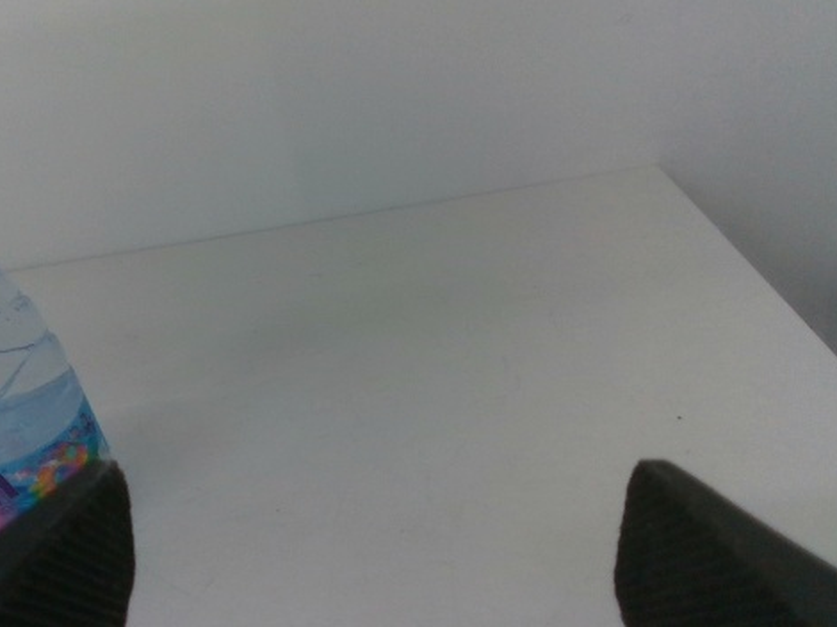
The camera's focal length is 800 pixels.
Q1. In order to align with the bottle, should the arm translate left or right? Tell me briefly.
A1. Hmm, left.

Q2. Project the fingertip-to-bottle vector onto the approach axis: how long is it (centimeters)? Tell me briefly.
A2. I'd say 19.0 cm.

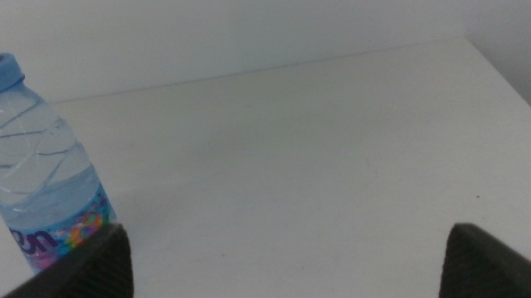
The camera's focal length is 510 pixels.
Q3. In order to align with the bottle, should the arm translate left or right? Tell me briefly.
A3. Hmm, left.

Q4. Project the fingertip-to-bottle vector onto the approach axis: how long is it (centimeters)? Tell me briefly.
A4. I'd say 19.0 cm.

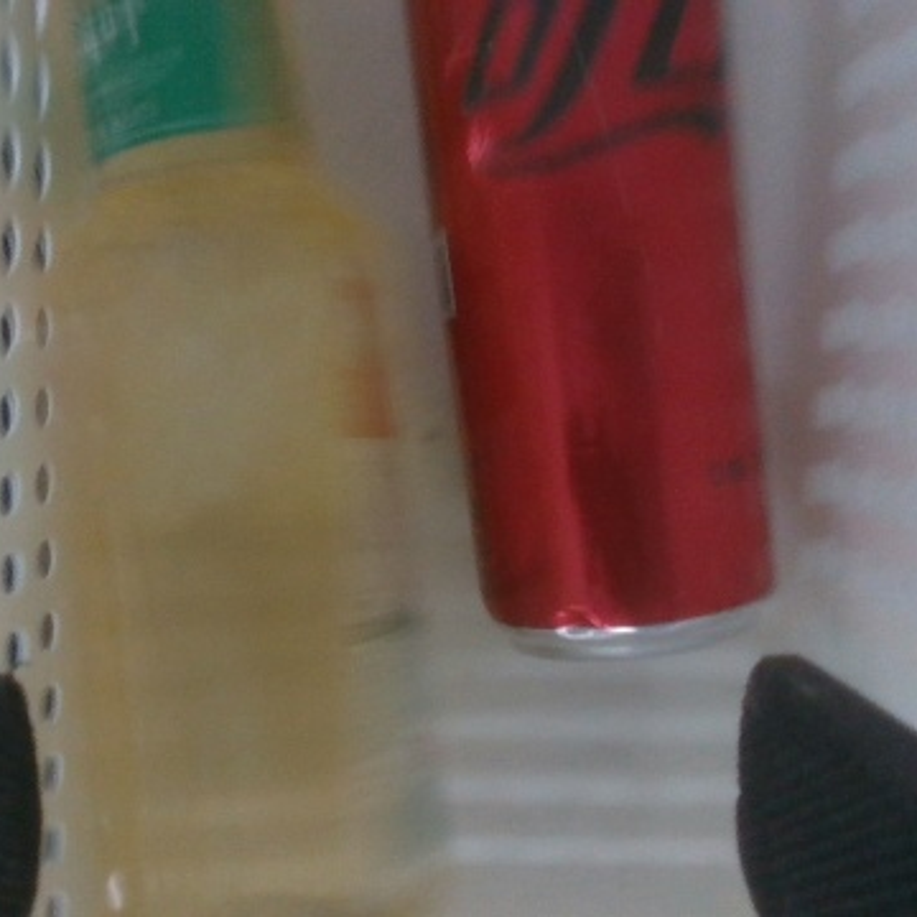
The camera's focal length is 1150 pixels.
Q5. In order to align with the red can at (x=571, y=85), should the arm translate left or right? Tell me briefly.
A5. Hmm, right.

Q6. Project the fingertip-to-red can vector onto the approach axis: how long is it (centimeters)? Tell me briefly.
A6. I'd say 10.7 cm.

